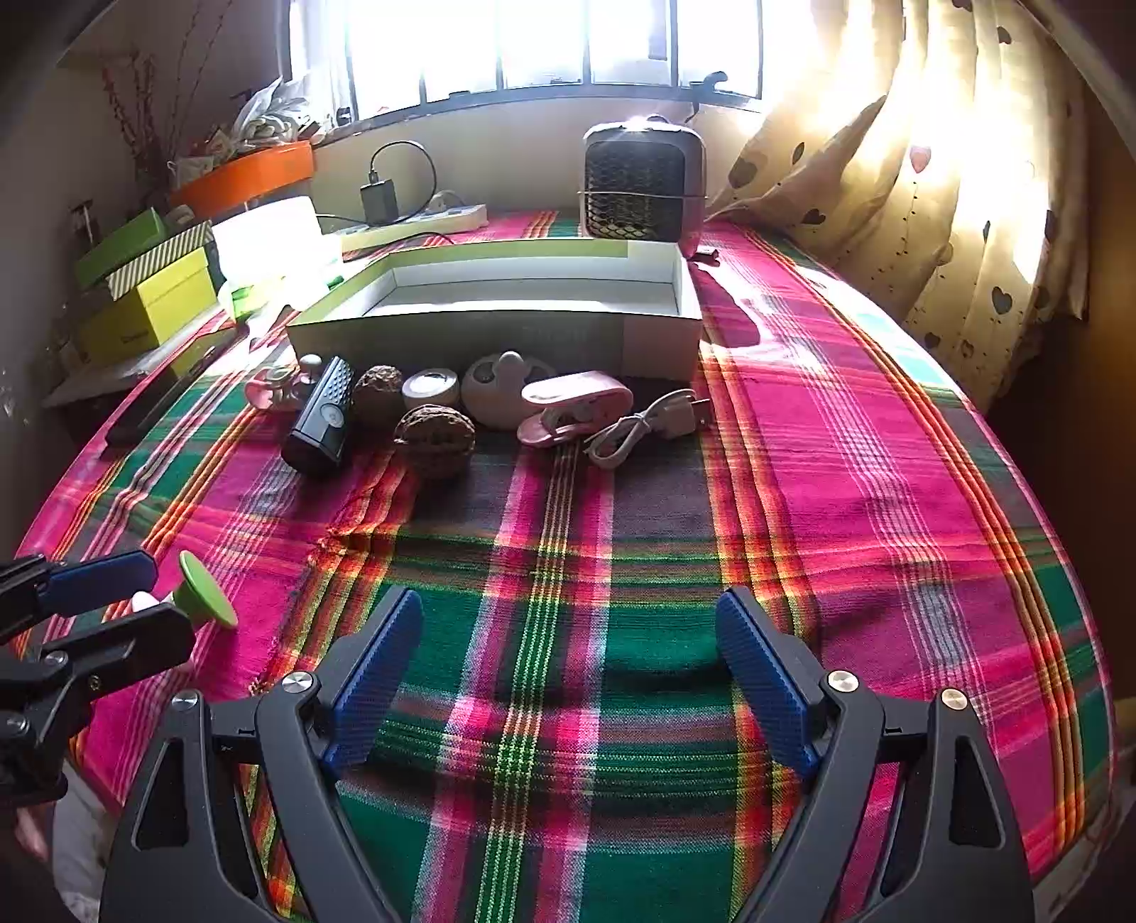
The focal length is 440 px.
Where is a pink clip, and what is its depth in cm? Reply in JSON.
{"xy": [586, 402], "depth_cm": 17.4}
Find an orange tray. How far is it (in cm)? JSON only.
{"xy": [246, 177], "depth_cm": 42.8}
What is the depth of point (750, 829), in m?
0.076
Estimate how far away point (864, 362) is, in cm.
23.7
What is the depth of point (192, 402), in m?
0.247
